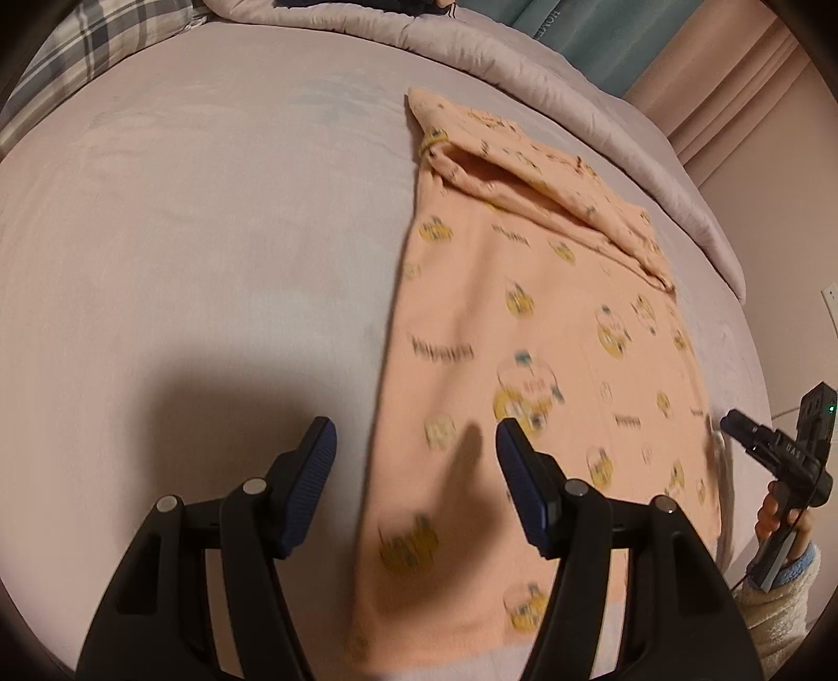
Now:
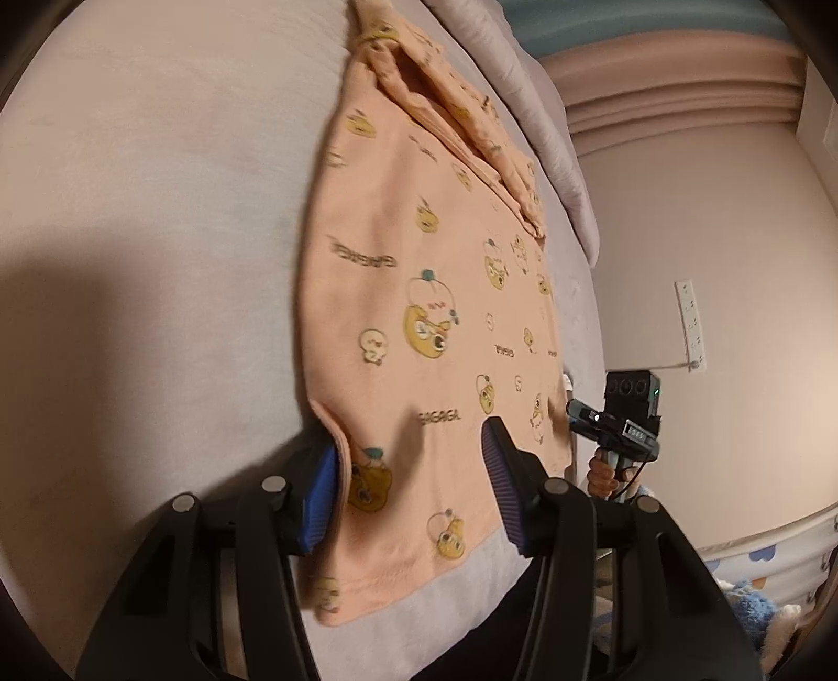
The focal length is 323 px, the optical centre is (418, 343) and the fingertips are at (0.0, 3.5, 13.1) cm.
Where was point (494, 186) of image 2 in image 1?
[602, 249]
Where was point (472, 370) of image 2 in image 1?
[581, 446]
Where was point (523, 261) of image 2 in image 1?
[650, 319]
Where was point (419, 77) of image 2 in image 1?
[489, 165]
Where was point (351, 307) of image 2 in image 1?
[431, 400]
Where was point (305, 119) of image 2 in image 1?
[382, 239]
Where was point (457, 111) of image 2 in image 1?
[537, 186]
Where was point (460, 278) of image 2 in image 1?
[565, 353]
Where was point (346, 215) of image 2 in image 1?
[426, 322]
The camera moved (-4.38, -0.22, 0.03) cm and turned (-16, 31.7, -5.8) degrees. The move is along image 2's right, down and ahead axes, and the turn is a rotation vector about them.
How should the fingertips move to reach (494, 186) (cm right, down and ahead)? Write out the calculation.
Same point in image 1: (602, 249)
Lens distortion: too large to triangulate
Depth ≈ 26.3 cm
Right of the camera ≈ 6.8 cm
Down from the camera ≈ -14.3 cm
Offset = (right, down, depth) - fingertips = (6.8, -14.3, 26.3) - (0.0, 3.5, 13.1) = (6.8, -17.8, 13.2) cm
Between the fingers? no
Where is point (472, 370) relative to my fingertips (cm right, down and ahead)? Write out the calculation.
Same point in image 1: (581, 446)
Lens distortion: too large to triangulate
Depth ≈ 17.6 cm
Right of the camera = (x - centre x) * depth / focal length = (472 - 418) * 17.6 / 323 = 2.9 cm
Down from the camera = (y - centre y) * depth / focal length = (370 - 343) * 17.6 / 323 = 1.5 cm
Offset = (right, down, depth) - fingertips = (2.9, 1.5, 17.6) - (0.0, 3.5, 13.1) = (2.9, -2.0, 4.5) cm
Between the fingers? no
